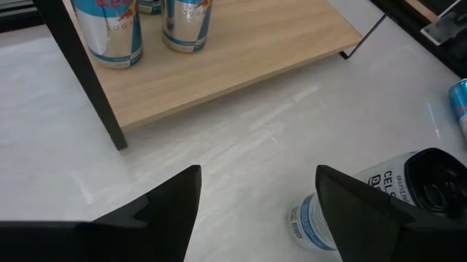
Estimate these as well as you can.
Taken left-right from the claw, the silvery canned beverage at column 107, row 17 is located eleven centimetres to the left.
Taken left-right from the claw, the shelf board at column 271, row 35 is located four centimetres to the right.
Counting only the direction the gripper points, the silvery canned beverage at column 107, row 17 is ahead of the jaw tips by eleven centimetres.
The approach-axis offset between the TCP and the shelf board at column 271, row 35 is twenty-six centimetres.
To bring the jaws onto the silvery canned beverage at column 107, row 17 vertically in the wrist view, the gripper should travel eight centimetres up.
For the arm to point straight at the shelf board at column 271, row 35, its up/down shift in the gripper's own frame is seven centimetres up.
